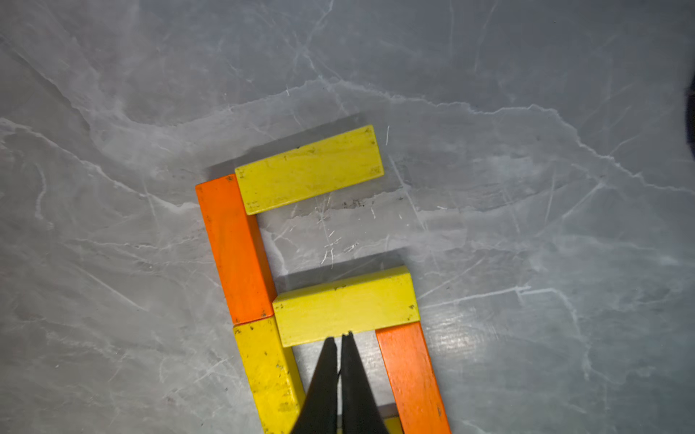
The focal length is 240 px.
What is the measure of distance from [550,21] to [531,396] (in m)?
0.221

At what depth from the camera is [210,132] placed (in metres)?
0.169

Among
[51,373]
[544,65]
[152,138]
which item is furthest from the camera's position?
[51,373]

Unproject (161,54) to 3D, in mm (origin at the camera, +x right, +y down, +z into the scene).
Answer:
(-123, -101, 168)

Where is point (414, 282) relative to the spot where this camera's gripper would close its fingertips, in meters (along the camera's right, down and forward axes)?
(0.049, -0.007, 0.068)

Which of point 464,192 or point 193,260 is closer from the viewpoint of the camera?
point 464,192

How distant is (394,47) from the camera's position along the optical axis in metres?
0.154

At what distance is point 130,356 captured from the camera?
187 mm

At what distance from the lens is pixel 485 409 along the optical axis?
165 mm

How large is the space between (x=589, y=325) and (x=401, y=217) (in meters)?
0.135

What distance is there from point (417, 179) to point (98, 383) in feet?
0.928

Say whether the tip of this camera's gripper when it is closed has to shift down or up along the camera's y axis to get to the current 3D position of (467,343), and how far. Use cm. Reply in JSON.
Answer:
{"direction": "down", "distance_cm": 3.2}

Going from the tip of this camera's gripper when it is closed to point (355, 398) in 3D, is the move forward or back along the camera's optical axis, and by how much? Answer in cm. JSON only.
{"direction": "back", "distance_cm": 3.0}

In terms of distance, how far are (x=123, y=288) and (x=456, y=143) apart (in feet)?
0.841

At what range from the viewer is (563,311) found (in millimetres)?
156

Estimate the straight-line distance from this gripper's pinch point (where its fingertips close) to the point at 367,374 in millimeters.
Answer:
96

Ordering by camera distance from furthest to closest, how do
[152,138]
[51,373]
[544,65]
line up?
[51,373]
[152,138]
[544,65]

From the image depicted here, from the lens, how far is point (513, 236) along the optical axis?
0.156m

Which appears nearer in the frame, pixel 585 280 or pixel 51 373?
pixel 585 280

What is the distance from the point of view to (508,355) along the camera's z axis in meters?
0.161

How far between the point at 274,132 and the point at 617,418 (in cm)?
28.4

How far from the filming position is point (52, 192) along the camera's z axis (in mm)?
183

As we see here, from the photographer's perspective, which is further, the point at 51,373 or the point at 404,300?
the point at 51,373

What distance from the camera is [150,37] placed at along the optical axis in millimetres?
168

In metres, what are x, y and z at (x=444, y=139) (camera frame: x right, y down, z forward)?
(0.066, -0.043, 0.155)

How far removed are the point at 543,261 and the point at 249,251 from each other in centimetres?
18.8

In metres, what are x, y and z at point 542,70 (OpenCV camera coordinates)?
(0.123, -0.080, 0.147)
